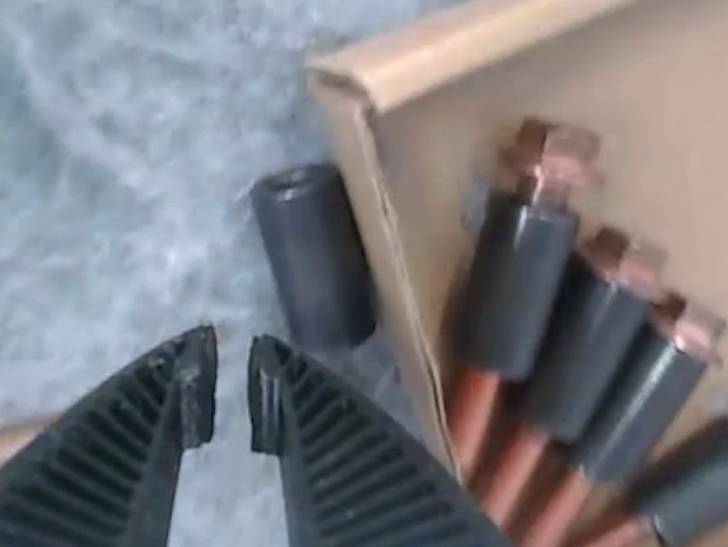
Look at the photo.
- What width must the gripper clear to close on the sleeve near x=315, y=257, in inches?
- 0.7 inches.
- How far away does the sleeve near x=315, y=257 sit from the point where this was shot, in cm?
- 13.7 centimeters.
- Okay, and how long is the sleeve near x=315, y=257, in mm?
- 35 millimeters.
